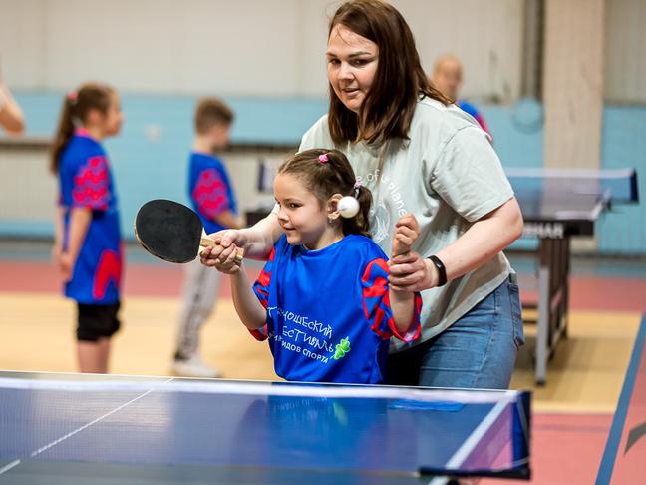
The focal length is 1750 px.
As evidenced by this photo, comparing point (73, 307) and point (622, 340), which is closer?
point (622, 340)

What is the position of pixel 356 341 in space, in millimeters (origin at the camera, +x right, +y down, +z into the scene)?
(77, 229, 4050)

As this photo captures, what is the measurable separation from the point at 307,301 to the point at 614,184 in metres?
8.27

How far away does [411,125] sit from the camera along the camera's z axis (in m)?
4.08

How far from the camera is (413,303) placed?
12.5ft

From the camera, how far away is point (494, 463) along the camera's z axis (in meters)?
2.91

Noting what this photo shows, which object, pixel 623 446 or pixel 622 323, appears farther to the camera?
pixel 622 323

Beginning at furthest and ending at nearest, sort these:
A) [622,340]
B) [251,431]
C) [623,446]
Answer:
[622,340]
[623,446]
[251,431]

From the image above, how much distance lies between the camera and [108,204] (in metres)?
8.32

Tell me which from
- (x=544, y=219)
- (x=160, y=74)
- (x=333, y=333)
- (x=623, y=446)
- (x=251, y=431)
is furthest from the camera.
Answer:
(x=160, y=74)

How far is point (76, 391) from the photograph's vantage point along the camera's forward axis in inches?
152

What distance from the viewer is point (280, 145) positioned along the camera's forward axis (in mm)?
18257

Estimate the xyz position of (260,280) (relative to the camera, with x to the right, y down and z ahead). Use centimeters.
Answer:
(-15, 9, 433)

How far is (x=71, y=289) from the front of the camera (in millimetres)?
8163

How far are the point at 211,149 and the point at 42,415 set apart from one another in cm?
618

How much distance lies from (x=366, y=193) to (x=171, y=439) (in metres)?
1.07

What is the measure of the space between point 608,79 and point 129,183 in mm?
5130

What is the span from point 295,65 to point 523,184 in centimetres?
673

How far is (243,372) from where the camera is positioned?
972 cm

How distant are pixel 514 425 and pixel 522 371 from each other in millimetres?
6704

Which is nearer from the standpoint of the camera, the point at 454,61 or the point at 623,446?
the point at 623,446

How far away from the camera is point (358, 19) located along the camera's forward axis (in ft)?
13.3

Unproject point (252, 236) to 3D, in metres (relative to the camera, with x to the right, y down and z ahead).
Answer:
(-0.17, -0.02, 4.19)
